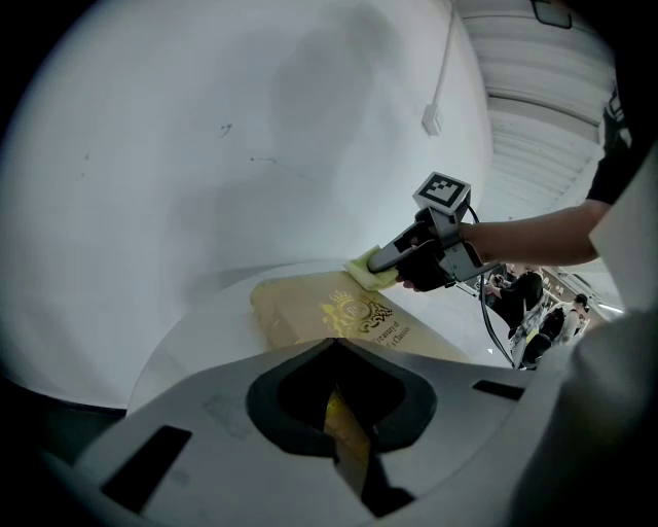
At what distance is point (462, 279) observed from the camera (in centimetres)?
16.4

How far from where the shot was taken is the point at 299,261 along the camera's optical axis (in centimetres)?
37.6

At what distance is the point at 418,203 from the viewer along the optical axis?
20.7cm

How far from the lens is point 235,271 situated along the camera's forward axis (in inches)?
11.47

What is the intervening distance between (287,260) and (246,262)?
0.09 meters

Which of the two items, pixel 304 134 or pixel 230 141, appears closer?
pixel 230 141

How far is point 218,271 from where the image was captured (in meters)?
0.27

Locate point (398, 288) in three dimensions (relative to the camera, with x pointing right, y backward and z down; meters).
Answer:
(0.183, -0.408, 0.072)

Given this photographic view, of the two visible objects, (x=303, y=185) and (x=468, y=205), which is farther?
(x=303, y=185)

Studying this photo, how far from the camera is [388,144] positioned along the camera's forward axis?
35.2cm

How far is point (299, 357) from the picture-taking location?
7.6cm

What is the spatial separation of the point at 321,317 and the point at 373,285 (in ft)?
0.35

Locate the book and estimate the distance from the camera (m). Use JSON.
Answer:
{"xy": [298, 308], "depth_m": 0.149}

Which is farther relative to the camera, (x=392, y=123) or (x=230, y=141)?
(x=392, y=123)

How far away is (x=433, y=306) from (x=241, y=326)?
0.45 m

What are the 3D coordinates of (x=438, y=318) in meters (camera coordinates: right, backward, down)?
(0.266, -0.333, 0.140)

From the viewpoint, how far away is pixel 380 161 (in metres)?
0.37

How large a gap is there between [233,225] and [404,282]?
0.31 m
